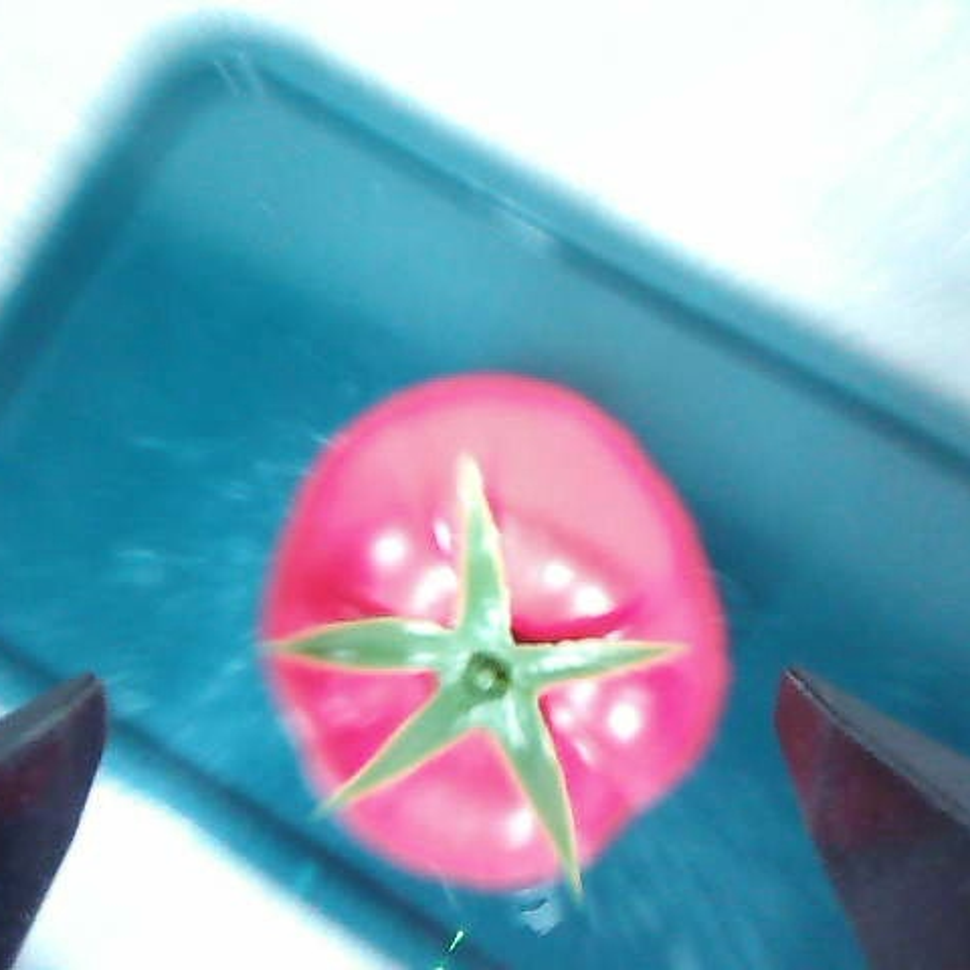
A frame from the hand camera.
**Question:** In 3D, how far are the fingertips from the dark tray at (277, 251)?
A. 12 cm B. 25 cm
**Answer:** A. 12 cm

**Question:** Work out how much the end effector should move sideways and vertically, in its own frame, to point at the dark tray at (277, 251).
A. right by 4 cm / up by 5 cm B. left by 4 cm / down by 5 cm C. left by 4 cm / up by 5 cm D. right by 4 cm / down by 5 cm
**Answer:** C. left by 4 cm / up by 5 cm

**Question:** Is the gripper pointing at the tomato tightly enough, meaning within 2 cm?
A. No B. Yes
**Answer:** B. Yes

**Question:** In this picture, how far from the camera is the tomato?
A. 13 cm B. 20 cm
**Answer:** A. 13 cm

